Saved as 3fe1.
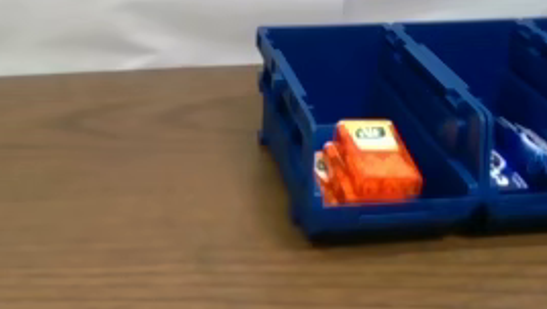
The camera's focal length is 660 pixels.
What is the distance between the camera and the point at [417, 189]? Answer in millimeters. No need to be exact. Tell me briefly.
Estimated at 398 mm.

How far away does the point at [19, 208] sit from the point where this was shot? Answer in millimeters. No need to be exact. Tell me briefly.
408 mm.

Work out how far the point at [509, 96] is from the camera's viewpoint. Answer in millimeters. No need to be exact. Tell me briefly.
Roughly 514 mm from the viewpoint.

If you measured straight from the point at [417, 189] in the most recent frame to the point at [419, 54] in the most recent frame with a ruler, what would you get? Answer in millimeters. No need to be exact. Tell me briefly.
Close to 97 mm.

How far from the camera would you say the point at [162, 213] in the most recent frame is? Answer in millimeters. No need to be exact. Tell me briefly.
Maybe 414 mm.

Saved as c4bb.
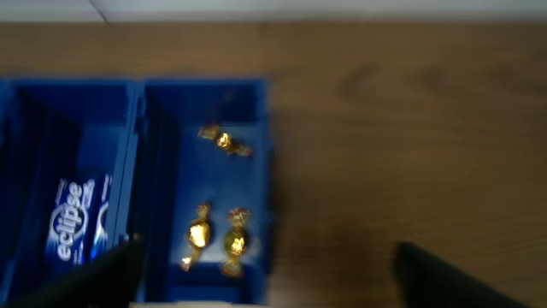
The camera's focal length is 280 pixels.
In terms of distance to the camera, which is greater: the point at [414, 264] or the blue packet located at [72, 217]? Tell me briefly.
Probably the blue packet located at [72, 217].

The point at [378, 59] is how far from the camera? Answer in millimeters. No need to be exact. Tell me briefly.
Approximately 319 mm.

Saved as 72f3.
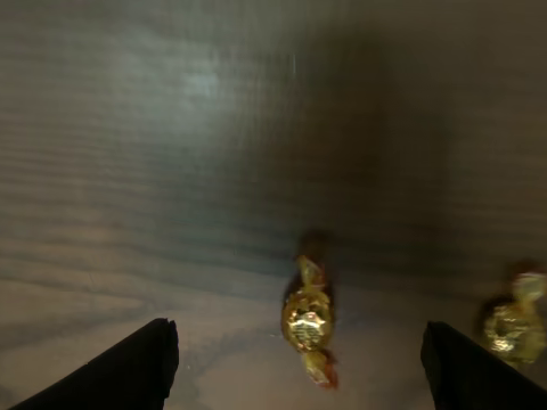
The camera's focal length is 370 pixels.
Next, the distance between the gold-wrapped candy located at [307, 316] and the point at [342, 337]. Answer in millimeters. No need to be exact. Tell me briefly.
roughly 26 mm

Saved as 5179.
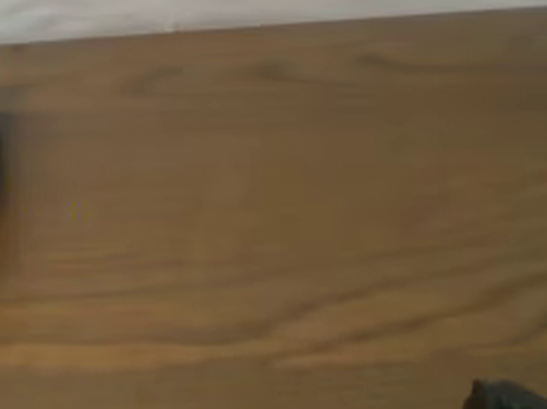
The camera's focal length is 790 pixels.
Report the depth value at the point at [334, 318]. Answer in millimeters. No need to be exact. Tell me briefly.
Estimated at 358 mm.

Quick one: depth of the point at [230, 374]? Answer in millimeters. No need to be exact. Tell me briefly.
Its depth is about 328 mm.

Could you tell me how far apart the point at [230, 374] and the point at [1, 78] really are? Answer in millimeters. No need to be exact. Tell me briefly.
About 316 mm.

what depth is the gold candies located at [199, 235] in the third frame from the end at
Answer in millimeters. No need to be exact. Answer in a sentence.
The gold candies located at [199, 235] in the third frame from the end sits about 252 mm away.

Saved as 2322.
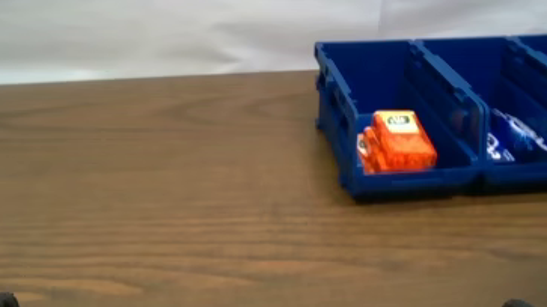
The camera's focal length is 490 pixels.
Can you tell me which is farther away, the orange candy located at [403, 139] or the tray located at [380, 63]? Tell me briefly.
Looks like the tray.

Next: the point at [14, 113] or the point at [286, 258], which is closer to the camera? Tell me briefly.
The point at [286, 258], by the look of it.

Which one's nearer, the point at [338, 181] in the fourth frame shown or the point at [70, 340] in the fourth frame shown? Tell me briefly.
That's the point at [70, 340] in the fourth frame shown.

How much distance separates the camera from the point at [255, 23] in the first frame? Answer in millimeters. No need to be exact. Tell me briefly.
Depth: 597 mm.

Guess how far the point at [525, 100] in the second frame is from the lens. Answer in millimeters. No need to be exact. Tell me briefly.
The depth is 307 mm.

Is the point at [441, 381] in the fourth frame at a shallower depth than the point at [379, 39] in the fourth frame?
yes

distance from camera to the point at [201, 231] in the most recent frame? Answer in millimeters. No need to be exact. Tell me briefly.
Depth: 364 mm.

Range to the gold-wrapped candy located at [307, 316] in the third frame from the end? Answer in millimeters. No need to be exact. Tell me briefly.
136 mm, roughly.

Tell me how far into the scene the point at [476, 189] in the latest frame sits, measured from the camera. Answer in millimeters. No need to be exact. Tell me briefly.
392 mm, roughly.

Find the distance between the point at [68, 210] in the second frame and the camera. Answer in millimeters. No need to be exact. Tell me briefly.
Maybe 242 mm.

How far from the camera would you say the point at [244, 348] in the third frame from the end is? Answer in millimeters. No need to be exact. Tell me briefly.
Maybe 156 mm.

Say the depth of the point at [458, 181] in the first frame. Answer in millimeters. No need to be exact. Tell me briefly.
The depth is 395 mm.

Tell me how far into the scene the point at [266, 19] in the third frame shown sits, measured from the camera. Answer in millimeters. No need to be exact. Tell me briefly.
121 mm from the camera.

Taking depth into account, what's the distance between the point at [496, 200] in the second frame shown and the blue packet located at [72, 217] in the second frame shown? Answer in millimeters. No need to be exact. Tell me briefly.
I get 397 mm.

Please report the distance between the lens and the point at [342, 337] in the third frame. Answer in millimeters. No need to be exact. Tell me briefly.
151 mm, roughly.

